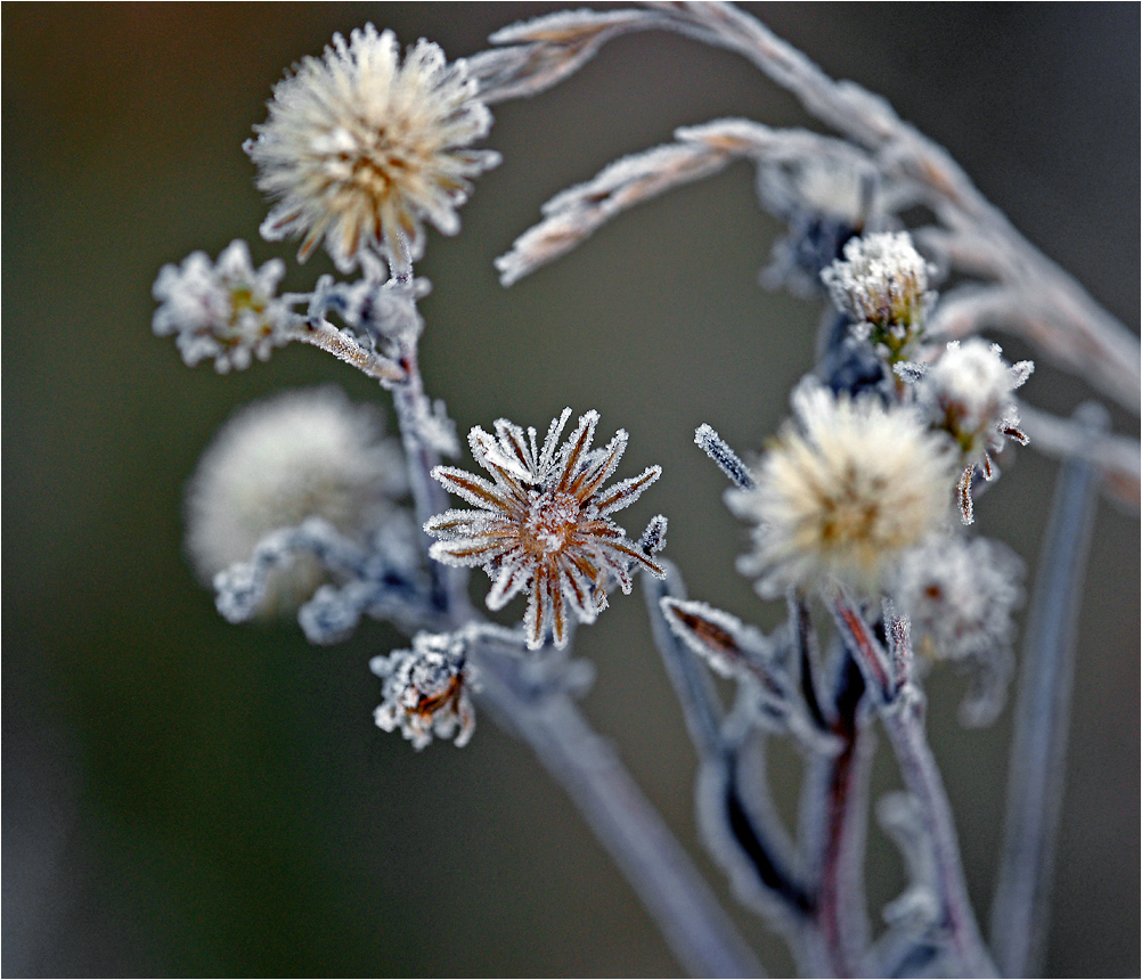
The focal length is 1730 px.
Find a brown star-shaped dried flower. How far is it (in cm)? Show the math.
Pixel: (544, 523)
Edge pixels: (475, 427), (603, 607)
Size in pixels = √((603 − 475)² + (607 − 427)²) = 221 px
True size ≈ 1.1 cm
Distance from the camera = focal length × true size / size in pixels = 1730 × 1.1 / 221 = 8.6 cm
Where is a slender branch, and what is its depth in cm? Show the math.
Pixel: (1046, 718)
Edge pixels: (1010, 974), (1087, 403)
Size in pixels = √((1087 − 1010)² + (974 − 403)²) = 576 px
True size ≈ 4.0 cm
Distance from the camera = focal length × true size / size in pixels = 1730 × 4.0 / 576 = 12.0 cm
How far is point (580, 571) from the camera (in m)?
0.084
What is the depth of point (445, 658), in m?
0.091
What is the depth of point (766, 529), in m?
0.078
